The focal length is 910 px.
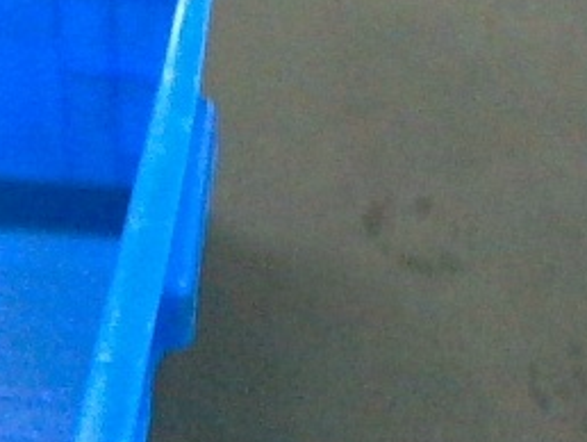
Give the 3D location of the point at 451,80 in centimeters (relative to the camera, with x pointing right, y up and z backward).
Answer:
(11.5, 10.4, -68.4)

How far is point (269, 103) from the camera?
63.4cm

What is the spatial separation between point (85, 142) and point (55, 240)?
0.06 meters

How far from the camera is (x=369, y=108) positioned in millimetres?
645

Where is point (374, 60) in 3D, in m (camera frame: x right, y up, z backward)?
(0.060, 0.123, -0.697)

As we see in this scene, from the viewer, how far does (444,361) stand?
0.47 metres

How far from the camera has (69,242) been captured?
19.14 inches

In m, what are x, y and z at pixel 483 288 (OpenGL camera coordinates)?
(0.102, -0.036, -0.516)

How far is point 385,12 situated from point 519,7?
116mm

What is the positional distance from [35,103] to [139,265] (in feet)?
0.81

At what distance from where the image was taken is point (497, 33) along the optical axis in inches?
29.40

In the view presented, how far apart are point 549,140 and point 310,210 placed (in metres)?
0.19

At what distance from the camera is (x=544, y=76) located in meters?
0.70

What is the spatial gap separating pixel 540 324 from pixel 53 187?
0.28m

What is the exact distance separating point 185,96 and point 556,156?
361 millimetres

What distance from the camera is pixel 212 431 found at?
0.42 meters

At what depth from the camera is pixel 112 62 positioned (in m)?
0.46

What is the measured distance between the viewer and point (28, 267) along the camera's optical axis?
472mm
